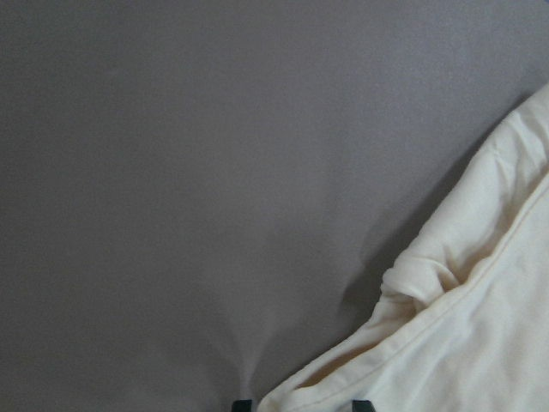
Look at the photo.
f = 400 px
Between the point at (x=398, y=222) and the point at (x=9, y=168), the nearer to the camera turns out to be the point at (x=9, y=168).
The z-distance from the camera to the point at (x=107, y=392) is 149 mm.
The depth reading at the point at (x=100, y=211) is 151 mm.
